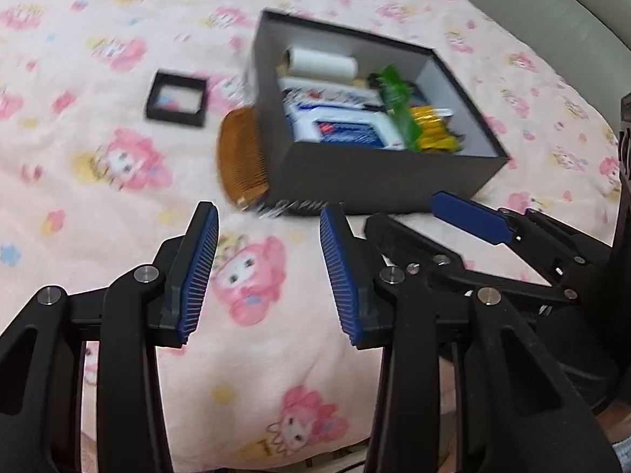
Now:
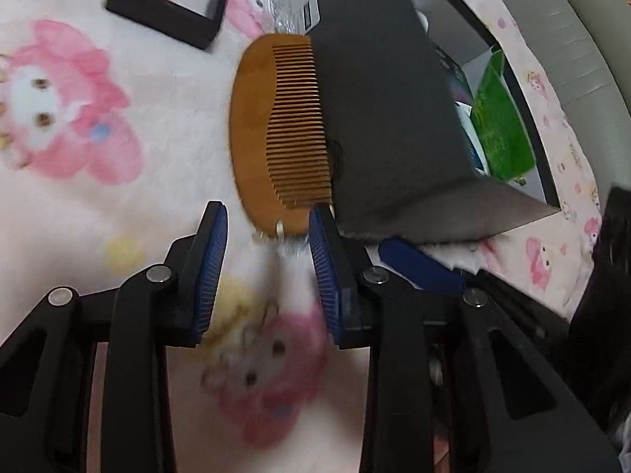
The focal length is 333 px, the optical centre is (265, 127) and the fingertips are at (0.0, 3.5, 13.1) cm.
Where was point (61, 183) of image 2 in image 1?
[137, 191]
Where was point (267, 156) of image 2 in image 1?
[234, 170]
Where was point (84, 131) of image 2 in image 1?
[145, 171]
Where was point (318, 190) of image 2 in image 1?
[258, 179]
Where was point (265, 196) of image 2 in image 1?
[235, 188]
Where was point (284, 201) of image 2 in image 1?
[243, 187]
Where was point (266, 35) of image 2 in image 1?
[231, 112]
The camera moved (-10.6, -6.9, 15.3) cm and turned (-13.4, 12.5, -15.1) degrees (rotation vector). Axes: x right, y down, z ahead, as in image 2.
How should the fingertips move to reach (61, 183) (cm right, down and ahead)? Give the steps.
Match in image 1: (137, 191)
Lens distortion: noticeable, but triangulation still works here
Without the rotation = (137, 191) rotated by (13.4, -12.5, 15.1) degrees = (42, 66)
Disparity in y = 66 - 183 = -117 px
Pixels from centre = 66 - 127 = -61 px
Depth = (focal length * move down - pixels from centre * move ahead) / disparity = (333 * (-6.9) - (-61) * 15.3) / (-117) = (-2297.7 - (-933.3)) / (-117) = -1364.4 / (-117) = 11.7 cm
Right of the camera ≈ -8.4 cm
Down from the camera ≈ 2.3 cm
From the fingertips = (right, down, depth) - fingertips = (-8.4, 2.3, 11.7) - (0.0, 3.5, 13.1) = (-8.4, -1.2, -1.4) cm
Between the fingers? no
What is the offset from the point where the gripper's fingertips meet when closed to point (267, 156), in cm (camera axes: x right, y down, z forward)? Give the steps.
Match in image 1: (234, 170)
Lens distortion: small
Without the rotation = (234, 170) rotated by (13.4, -12.5, 15.1) degrees = (158, 73)
Disparity in x = 158 - 267 = -109 px
Pixels from centre = 158 - 265 = -107 px
Depth = (focal length * move right - pixels from centre * move ahead) / disparity = (333 * (-10.6) - (-107) * 15.3) / (-109) = (-3529.8 - (-1637.1)) / (-109) = -1892.7 / (-109) = 17.4 cm
Right of the camera = (x - centre x) * depth / focal length = (267 - 265) * 17.4 / 333 = 0.1 cm
Down from the camera = (y - centre y) * depth / focal length = (156 - 127) * 17.4 / 333 = 1.5 cm
From the fingertips = (right, down, depth) - fingertips = (0.1, 1.5, 17.4) - (0.0, 3.5, 13.1) = (0.1, -2.0, 4.3) cm
Between the fingers? no
